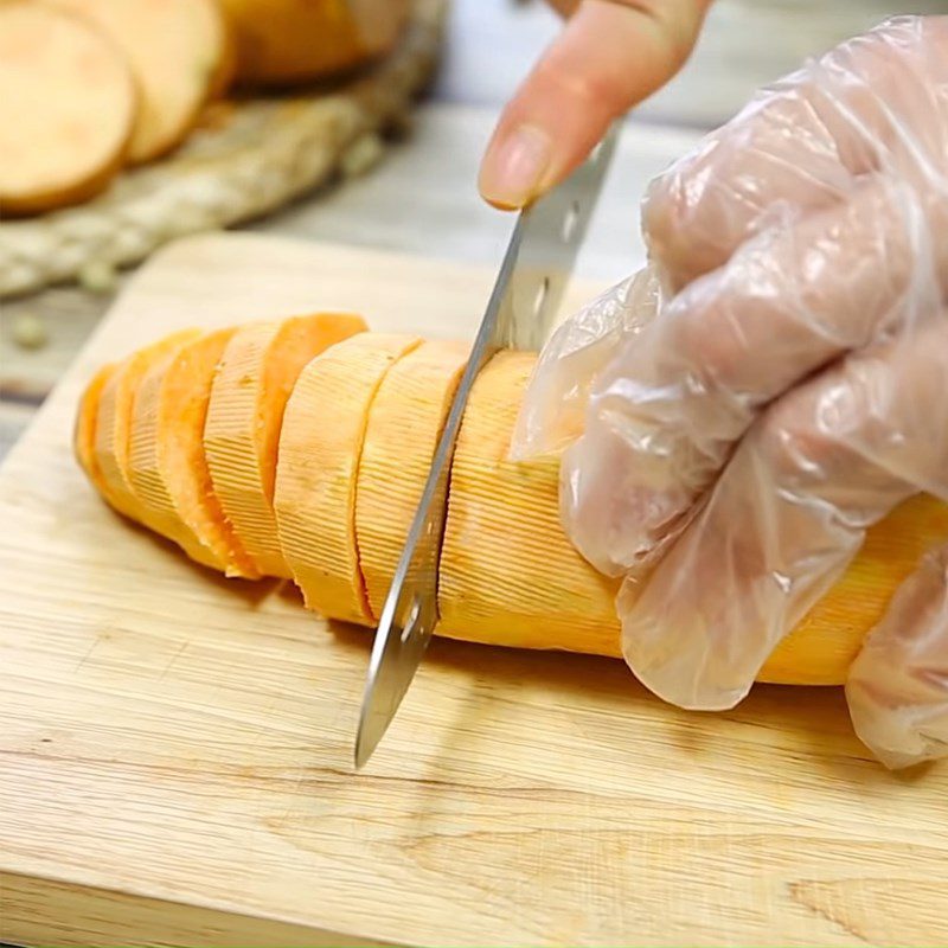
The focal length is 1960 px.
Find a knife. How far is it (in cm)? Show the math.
Pixel: (498, 331)
Opposite edges: (356, 767), (616, 122)
Size in the image = sqrt((616 - 356)**2 + (767 - 122)**2) = 695 px
Actual size ~ 14.5 cm
Depth = focal length * actual size / size in the image = 1960 * 14.5 / 695 = 40.9 cm
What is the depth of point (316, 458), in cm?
39.4
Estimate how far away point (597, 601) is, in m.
0.387
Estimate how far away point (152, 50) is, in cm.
56.0
